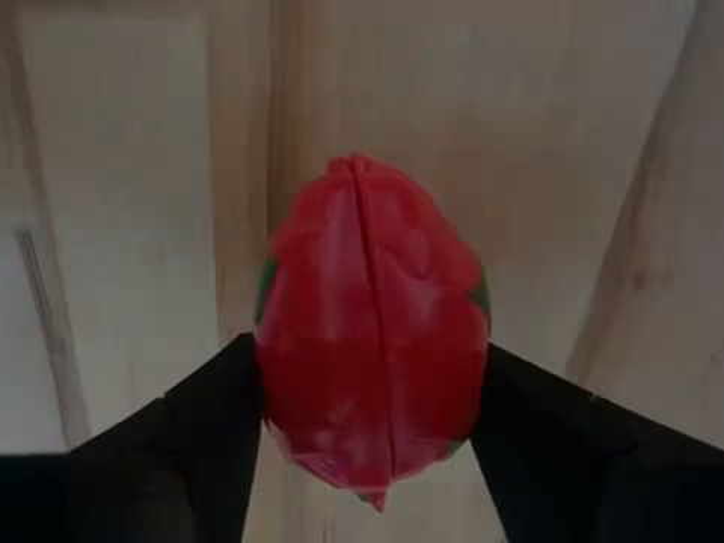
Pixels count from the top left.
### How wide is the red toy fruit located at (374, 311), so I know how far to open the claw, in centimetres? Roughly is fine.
around 4 centimetres

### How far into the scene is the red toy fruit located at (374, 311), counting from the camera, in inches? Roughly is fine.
around 3 inches

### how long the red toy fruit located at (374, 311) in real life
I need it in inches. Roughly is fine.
around 2 inches

